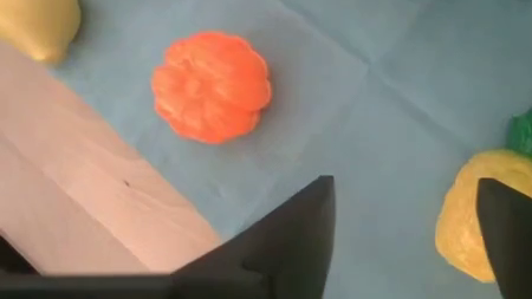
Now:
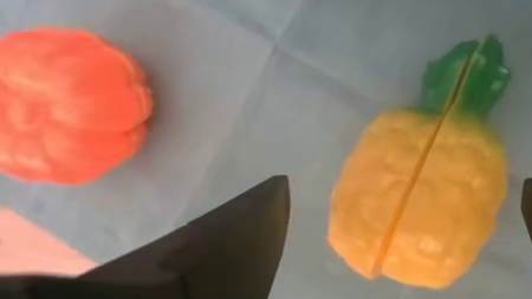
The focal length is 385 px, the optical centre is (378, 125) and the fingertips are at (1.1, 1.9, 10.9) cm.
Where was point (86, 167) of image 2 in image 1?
[222, 131]
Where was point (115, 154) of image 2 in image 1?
[240, 127]
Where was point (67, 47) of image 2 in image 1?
[230, 47]
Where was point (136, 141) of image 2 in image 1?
[255, 121]
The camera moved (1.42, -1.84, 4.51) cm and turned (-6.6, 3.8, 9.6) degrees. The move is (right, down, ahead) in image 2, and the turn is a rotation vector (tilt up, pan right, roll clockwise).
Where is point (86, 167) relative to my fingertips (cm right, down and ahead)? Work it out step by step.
In image 1: (222, 131)
Lens distortion: small
Corrected for the turn = (222, 131) rotated by (6.6, -3.8, -9.6) degrees = (191, 115)
Disparity in x = 191 - 86 = 105 px
Pixels from centre = 191 - 378 = -187 px
Depth = (focal length * move right - pixels from centre * move ahead) / disparity = (385 * 1.42 - (-187) * 4.51) / 105 = (546.7 - (-843.37)) / 105 = 1390.07 / 105 = 13.2 cm
Right of the camera = (x - centre x) * depth / focal length = (86 - 378) * 13.2 / 385 = -10.0 cm
Down from the camera = (y - centre y) * depth / focal length = (167 - 125) * 13.2 / 385 = 1.4 cm
Offset = (right, down, depth) - fingertips = (-10.0, 1.4, 13.2) - (1.1, 1.9, 10.9) = (-11.1, -0.5, 2.3) cm
Between the fingers? no
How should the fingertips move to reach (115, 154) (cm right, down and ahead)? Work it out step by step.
In image 1: (240, 127)
Lens distortion: small
Corrected for the turn = (240, 127) rotated by (6.6, -3.8, -9.6) degrees = (209, 108)
Disparity in x = 209 - 115 = 94 px
Pixels from centre = 209 - 378 = -169 px
Depth = (focal length * move right - pixels from centre * move ahead) / disparity = (385 * 1.42 - (-169) * 4.51) / 94 = (546.7 - (-762.19)) / 94 = 1308.89 / 94 = 13.9 cm
Right of the camera = (x - centre x) * depth / focal length = (115 - 378) * 13.9 / 385 = -9.5 cm
Down from the camera = (y - centre y) * depth / focal length = (154 - 125) * 13.9 / 385 = 1.0 cm
Offset = (right, down, depth) - fingertips = (-9.5, 1.0, 13.9) - (1.1, 1.9, 10.9) = (-10.6, -0.9, 3.0) cm
Between the fingers? no
